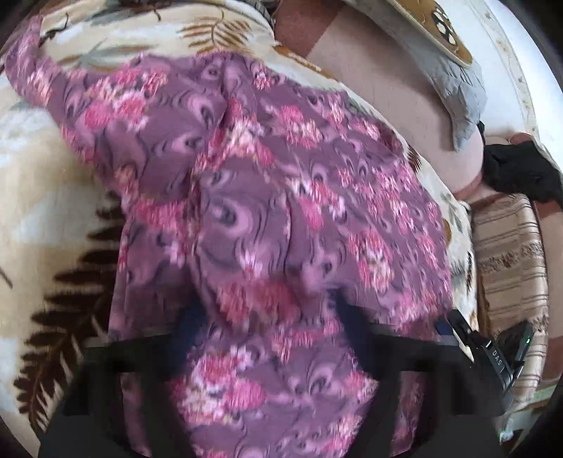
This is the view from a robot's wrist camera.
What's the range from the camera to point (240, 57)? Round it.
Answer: 17 cm
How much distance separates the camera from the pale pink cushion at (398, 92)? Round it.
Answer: 33 cm
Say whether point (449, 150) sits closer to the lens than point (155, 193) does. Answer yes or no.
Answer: no
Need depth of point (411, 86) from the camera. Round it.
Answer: 30 cm
